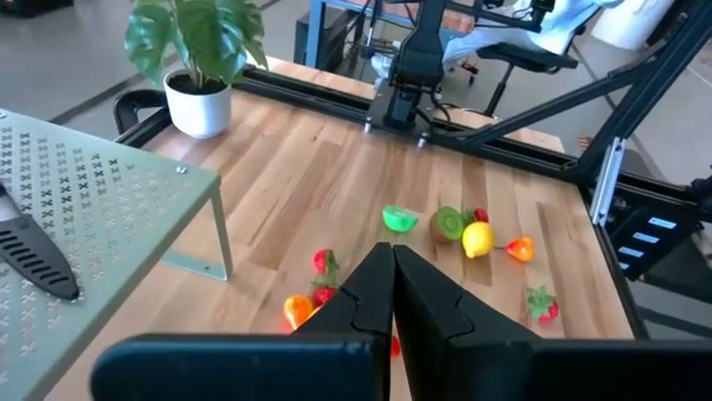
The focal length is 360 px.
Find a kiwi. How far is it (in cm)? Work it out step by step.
Position in the image: (446, 221)
Opposite edges: (446, 206), (446, 242)
Size in pixels = 242 - 206 = 36 px
Real size ≈ 4.9 cm
Distance from the camera = focal length * real size / size in pixels = 360 * 4.9 / 36 = 49.0 cm
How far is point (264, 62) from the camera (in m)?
0.515
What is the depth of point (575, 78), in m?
3.488
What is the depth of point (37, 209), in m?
0.246
